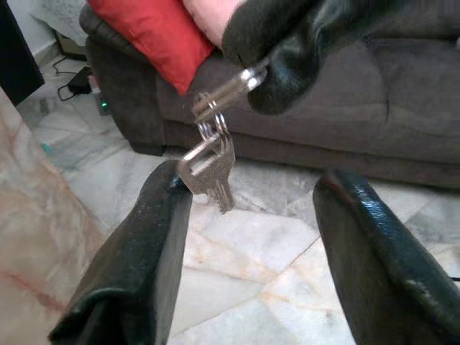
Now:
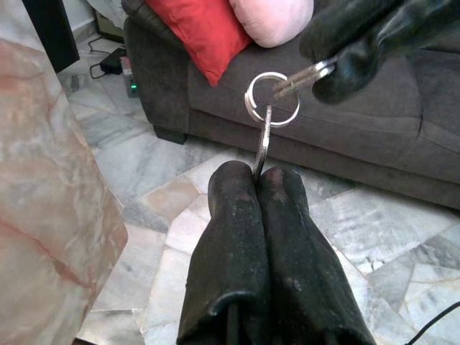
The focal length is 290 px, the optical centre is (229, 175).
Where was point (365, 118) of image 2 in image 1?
[335, 109]
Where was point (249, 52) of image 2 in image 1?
[214, 58]
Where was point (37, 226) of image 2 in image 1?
[13, 262]
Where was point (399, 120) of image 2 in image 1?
[367, 107]
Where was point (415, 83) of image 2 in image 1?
[378, 70]
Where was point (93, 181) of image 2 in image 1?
[68, 207]
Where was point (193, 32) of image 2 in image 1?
[156, 45]
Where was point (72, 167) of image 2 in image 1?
[44, 197]
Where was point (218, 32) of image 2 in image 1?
[181, 42]
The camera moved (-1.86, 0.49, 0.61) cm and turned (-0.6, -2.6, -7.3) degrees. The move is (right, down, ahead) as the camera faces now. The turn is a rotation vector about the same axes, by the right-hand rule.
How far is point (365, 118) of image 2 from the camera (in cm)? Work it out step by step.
Match in image 1: (335, 109)
Lens distortion: small
With the camera's turn undone = (335, 109) rotated by (0.6, 2.6, 7.3) degrees = (358, 120)
Disparity in x = 358 − 365 = -7 px, too small to triangulate
Estimated depth ≈ 81.2 cm
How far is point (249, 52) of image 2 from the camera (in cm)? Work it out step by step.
Match in image 1: (214, 58)
Lens distortion: small
With the camera's turn undone = (214, 58) rotated by (0.6, 2.6, 7.3) degrees = (242, 54)
Disparity in x = 242 − 249 = -7 px, too small to triangulate
Estimated depth ≈ 81.5 cm
